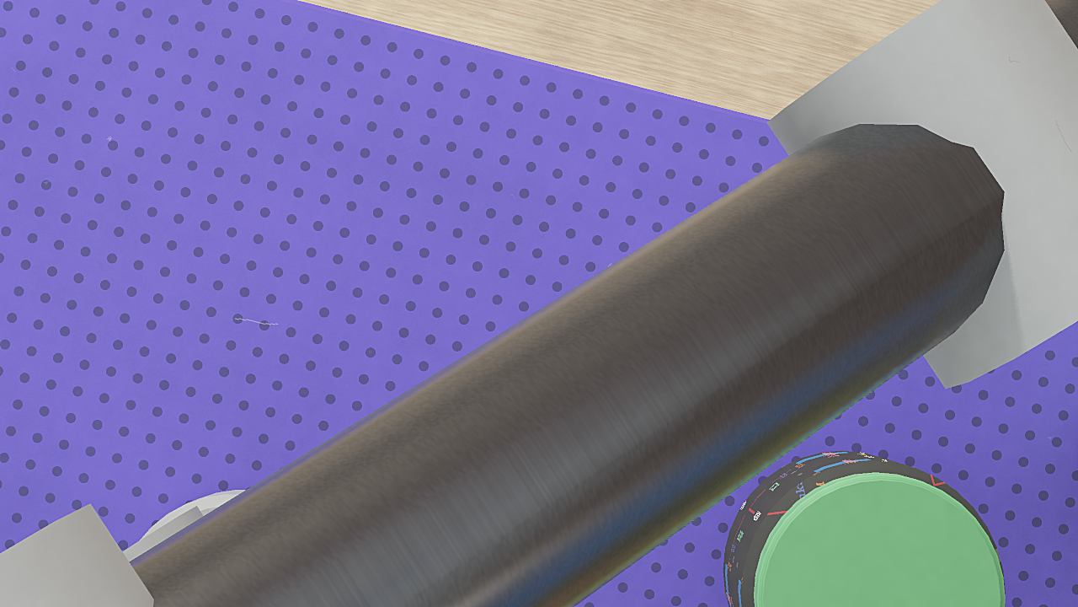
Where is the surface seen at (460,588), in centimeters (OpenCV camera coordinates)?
(-1.3, 4.9, 39.4)

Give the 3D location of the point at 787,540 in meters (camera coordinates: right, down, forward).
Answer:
(0.082, 0.078, 0.759)

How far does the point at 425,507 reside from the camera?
1.293 ft

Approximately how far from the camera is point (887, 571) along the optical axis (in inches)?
29.87

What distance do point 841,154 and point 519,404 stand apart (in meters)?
0.101

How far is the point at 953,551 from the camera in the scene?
759 mm

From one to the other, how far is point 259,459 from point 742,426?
45.9cm

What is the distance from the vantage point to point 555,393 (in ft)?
1.363

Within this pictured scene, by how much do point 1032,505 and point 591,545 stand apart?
48.8 cm

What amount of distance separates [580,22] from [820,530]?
3.625 ft

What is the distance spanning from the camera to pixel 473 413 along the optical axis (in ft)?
1.343

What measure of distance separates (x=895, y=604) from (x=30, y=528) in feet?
1.078

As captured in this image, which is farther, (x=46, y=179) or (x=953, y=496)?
(x=46, y=179)

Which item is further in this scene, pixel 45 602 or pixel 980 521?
pixel 980 521

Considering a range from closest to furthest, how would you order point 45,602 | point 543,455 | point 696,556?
point 45,602 → point 543,455 → point 696,556

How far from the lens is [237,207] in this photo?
2.857 ft

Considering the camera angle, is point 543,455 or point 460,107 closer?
point 543,455

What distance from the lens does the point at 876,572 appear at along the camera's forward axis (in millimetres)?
759

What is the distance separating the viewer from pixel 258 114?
0.871 meters

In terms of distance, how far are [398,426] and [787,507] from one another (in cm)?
38.6

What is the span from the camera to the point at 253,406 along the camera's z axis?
34.21 inches

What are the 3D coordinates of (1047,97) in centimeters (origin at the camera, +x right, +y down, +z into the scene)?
(10.6, -4.3, 48.1)

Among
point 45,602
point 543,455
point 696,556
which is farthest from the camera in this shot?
point 696,556
